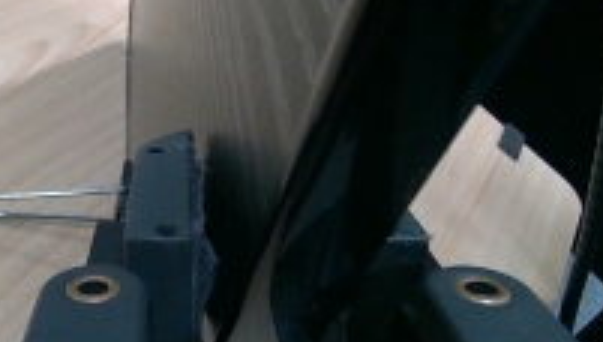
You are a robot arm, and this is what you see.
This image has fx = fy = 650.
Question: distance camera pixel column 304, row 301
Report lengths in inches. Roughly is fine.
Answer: 3 in

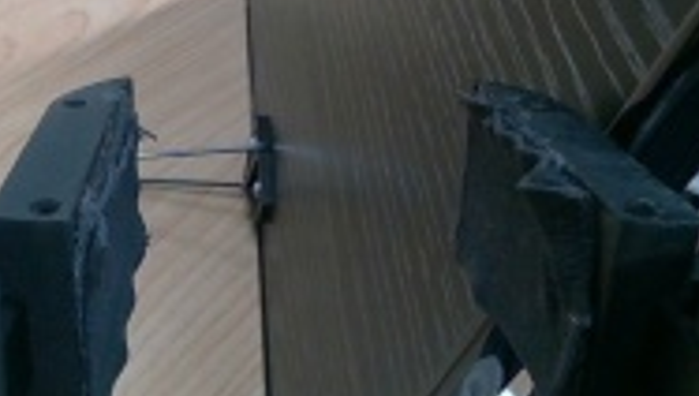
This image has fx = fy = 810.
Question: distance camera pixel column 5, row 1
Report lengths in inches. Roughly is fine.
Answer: 13 in

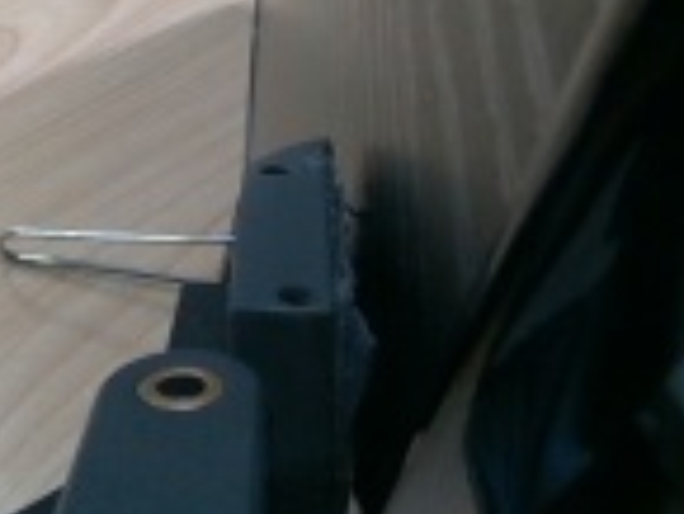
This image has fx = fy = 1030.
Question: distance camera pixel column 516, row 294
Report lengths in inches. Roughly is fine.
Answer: 3 in

